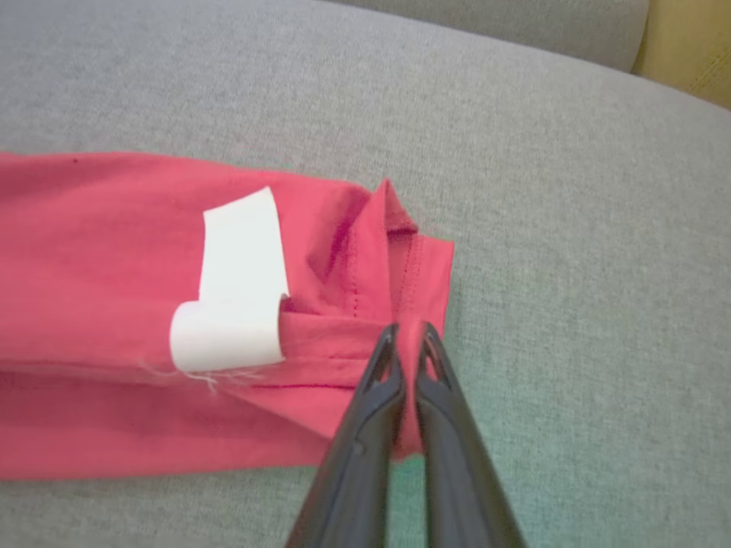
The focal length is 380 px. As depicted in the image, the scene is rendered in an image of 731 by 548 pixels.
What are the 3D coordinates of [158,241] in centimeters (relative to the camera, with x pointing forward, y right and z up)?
(13.3, -6.9, 1.1)

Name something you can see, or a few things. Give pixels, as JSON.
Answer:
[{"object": "white tag", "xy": [241, 297]}]

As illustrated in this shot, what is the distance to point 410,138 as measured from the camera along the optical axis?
0.603ft

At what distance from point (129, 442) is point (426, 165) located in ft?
0.516

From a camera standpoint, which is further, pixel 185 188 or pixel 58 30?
pixel 58 30

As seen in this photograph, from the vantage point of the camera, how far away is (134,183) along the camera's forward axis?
0.142m

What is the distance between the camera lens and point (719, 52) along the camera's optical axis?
276 millimetres

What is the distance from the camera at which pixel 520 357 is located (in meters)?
0.142

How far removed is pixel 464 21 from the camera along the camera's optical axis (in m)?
0.319

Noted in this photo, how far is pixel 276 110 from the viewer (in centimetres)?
18.7

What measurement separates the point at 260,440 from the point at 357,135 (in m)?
0.137

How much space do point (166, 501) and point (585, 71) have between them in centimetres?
30.7

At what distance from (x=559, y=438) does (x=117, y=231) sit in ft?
0.570

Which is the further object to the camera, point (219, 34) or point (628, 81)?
point (628, 81)

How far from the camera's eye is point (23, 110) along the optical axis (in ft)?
0.592

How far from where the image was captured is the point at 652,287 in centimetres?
15.8

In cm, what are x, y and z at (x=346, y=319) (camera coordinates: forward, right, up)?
(10.4, -0.5, -1.3)
